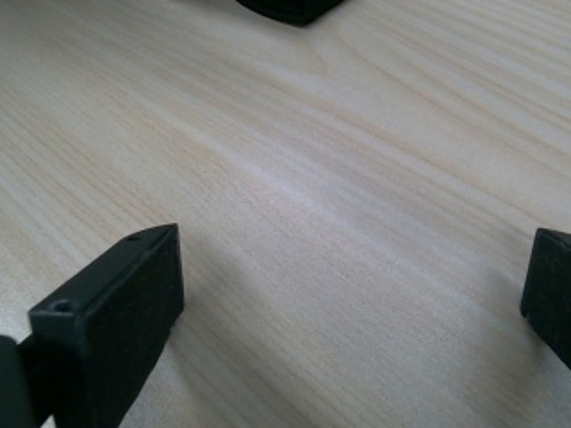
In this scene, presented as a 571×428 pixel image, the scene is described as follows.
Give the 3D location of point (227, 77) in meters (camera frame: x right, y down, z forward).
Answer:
(-0.021, -0.049, 0.141)

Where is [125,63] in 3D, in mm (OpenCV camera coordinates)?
(-59, -56, 147)

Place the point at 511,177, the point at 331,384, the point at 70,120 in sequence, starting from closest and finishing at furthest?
the point at 331,384, the point at 511,177, the point at 70,120

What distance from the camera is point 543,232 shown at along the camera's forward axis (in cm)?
7.8

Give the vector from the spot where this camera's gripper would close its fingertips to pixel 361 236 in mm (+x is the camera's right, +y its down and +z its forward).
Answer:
(5, 0, -1)

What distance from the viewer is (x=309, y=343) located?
0.097 metres

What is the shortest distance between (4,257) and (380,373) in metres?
0.107

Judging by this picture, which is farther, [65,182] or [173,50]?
[173,50]

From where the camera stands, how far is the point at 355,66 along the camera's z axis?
0.463ft

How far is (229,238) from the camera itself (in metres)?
0.112

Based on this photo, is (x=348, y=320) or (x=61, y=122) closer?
(x=348, y=320)

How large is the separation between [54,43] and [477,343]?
0.586 feet

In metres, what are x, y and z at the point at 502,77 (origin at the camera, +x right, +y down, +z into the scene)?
(0.079, -0.050, 0.135)

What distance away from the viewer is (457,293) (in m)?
0.101

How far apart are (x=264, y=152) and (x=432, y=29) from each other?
0.087 meters

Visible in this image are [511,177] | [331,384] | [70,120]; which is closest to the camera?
[331,384]

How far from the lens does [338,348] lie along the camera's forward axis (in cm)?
9.6

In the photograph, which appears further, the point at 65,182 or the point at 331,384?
the point at 65,182

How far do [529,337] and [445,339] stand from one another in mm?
22

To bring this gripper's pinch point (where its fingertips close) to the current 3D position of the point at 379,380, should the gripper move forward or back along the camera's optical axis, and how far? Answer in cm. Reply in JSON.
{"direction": "back", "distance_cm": 1.9}

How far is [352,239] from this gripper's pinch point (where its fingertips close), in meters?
0.003

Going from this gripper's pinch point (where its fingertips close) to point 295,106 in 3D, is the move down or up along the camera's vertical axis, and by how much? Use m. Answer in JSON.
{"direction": "up", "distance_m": 0.044}

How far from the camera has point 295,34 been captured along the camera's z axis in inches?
5.93

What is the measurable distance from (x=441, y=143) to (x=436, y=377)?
2.83 inches

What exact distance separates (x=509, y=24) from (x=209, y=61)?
119mm

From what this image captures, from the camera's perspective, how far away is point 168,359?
9.8 cm

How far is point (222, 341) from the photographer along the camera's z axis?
0.099m
